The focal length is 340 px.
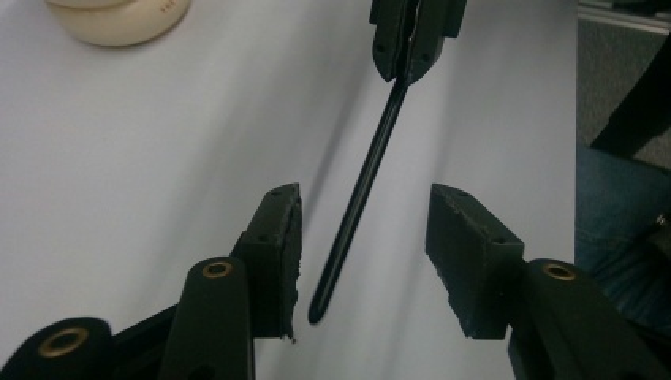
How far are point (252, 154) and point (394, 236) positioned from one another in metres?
0.103

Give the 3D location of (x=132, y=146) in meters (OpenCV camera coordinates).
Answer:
(-0.134, -0.029, 0.225)

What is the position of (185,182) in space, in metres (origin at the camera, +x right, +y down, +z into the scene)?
(-0.094, -0.005, 0.215)

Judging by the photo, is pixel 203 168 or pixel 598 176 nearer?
pixel 203 168

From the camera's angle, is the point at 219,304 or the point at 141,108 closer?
the point at 219,304

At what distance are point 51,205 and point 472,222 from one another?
0.806ft

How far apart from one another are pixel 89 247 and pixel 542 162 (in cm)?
28.1

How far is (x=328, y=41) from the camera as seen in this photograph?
0.839ft

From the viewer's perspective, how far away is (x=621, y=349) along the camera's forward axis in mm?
50

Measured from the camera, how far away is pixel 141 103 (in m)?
0.238

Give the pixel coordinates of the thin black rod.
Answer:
(360,190)

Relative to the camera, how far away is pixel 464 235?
8.1cm

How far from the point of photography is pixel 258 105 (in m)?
0.235

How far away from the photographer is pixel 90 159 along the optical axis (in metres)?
0.222

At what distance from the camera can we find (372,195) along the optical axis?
21.0 centimetres

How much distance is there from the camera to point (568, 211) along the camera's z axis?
20.4 centimetres

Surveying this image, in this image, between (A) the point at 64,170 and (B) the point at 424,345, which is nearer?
(B) the point at 424,345

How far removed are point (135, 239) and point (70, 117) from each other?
0.107 metres
